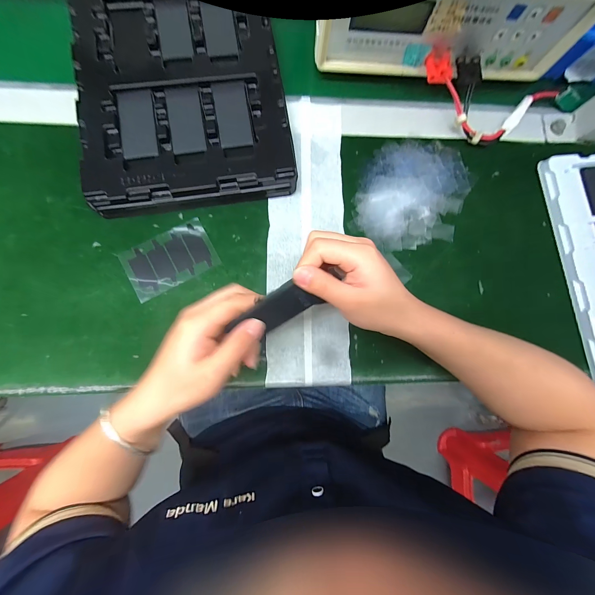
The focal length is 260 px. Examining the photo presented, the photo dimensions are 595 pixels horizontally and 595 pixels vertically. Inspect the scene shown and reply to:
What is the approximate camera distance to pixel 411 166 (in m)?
0.322

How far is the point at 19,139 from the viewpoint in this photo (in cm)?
29.8

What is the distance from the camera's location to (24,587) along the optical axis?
0.180 m

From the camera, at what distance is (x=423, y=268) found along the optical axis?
0.312m

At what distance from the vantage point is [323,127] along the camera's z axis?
324 mm

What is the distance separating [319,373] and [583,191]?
0.402 meters

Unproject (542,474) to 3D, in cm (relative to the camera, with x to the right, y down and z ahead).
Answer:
(19.5, 14.1, 20.9)

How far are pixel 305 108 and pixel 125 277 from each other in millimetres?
295

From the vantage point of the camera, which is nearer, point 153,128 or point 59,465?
point 59,465

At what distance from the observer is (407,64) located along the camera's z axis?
1.038 feet

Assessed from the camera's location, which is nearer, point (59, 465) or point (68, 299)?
point (59, 465)

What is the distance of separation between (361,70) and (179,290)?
1.134 feet

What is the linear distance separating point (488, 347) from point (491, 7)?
0.338 meters

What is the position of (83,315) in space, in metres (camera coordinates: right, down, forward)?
(-0.229, 0.019, 0.280)

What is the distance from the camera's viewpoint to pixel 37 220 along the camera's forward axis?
0.290m

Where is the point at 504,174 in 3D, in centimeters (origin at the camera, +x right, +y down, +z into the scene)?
(26.1, -15.5, 33.0)

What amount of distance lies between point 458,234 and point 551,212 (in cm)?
12.4

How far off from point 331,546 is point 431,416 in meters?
1.052

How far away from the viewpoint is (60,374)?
0.269 meters

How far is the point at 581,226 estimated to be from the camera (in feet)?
1.047

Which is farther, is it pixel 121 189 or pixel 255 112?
pixel 255 112
